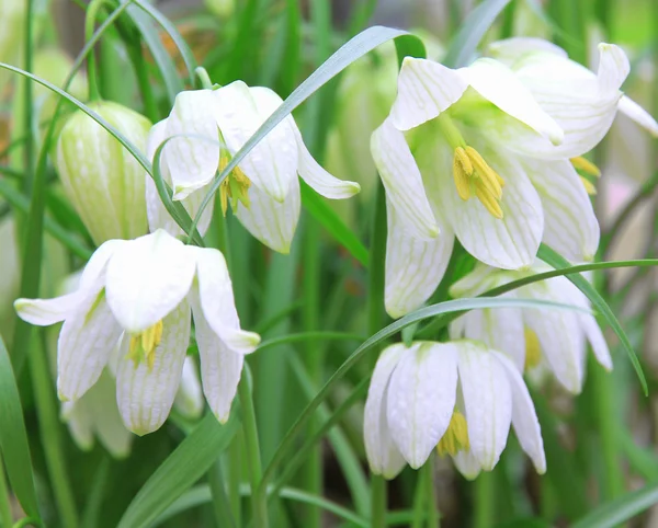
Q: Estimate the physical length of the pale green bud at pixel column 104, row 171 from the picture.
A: Maybe 3.2 centimeters.
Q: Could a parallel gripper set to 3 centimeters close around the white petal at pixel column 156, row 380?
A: Yes
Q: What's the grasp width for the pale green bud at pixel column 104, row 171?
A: It's about 1.9 centimeters across.
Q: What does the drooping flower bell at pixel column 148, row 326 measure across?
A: About 4.7 centimeters across.
